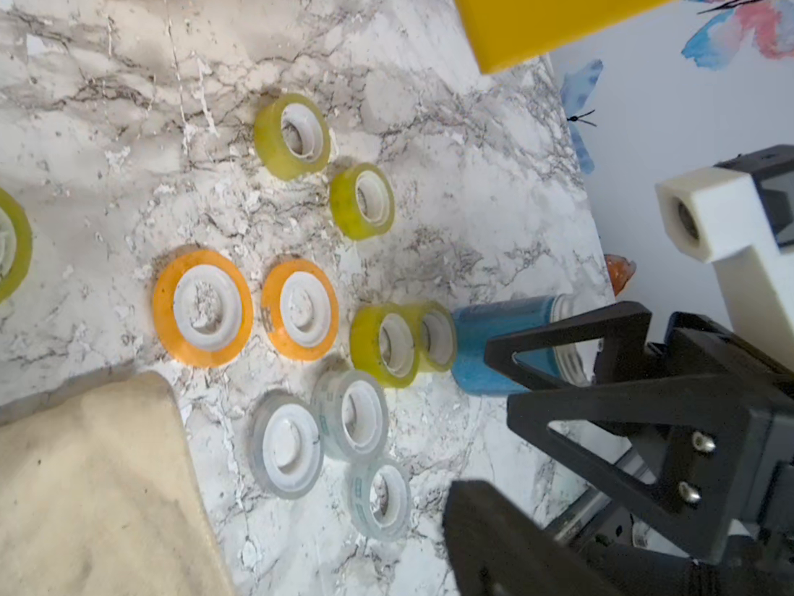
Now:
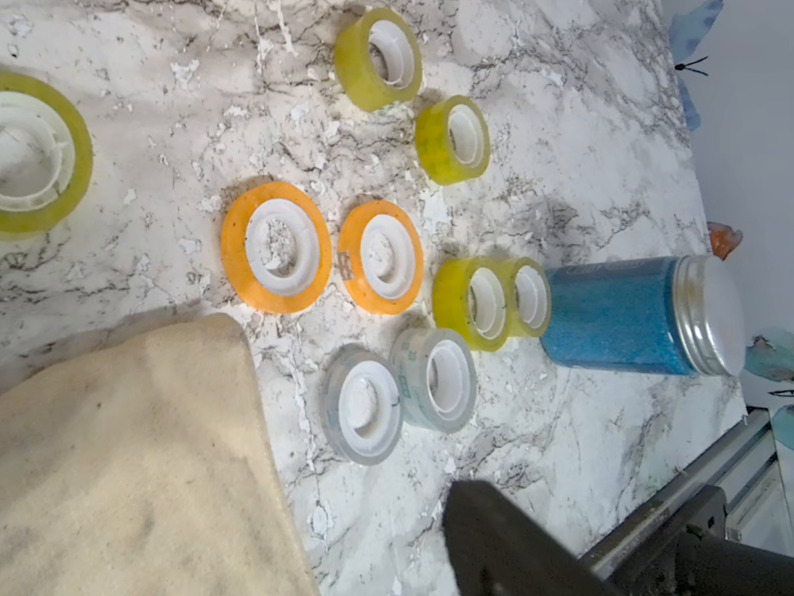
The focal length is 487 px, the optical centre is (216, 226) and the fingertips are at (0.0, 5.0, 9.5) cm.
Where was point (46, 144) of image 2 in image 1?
out of view
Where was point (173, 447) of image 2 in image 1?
[109, 495]
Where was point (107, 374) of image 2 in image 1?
[47, 433]
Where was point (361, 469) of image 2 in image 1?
[287, 504]
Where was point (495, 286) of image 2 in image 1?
[404, 329]
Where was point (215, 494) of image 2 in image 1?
[148, 537]
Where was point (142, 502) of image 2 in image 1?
[80, 549]
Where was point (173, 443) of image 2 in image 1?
[109, 492]
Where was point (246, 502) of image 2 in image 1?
[178, 541]
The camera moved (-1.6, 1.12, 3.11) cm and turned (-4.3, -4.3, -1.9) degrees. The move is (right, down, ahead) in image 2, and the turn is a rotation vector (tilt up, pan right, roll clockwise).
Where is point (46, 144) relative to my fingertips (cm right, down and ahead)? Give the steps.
In image 1: out of view, so can't triangulate
Estimated depth ≈ 16.8 cm
Right of the camera = (x − centre x) × depth / focal length = (46 − 216) × 16.8 / 487 = -5.9 cm
Down from the camera = (y − centre y) × depth / focal length = (144 − 226) × 16.8 / 487 = -2.8 cm
Offset = (right, down, depth) − fingertips = (-5.9, -2.8, 16.8) − (0.0, 5.0, 9.5) = (-5.9, -7.8, 7.3) cm
Would the fingertips close on that exact spot? no
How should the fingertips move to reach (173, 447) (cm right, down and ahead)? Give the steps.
In image 1: (109, 495)
Lens distortion: small
Corrected for the turn = (109, 495) rotated by (4.3, 4.3, 1.9) degrees = (142, 443)
Parallax in x = 142 − 173 = -31 px
Pixels from centre = 142 − 216 = -74 px
Depth = (focal length × move right − pixels from centre × move ahead) / parallax = (487 × (-1.6) − (-74) × 3.11) / (-31) = (-779.2 − (-230.14)) / (-31) = -549.06 / (-31) = 17.7 cm
Right of the camera ≈ -1.6 cm
Down from the camera ≈ 7.5 cm
Offset = (right, down, depth) − fingertips = (-1.6, 7.5, 17.7) − (0.0, 5.0, 9.5) = (-1.6, 2.5, 8.2) cm
Would the fingertips close on that exact spot? no
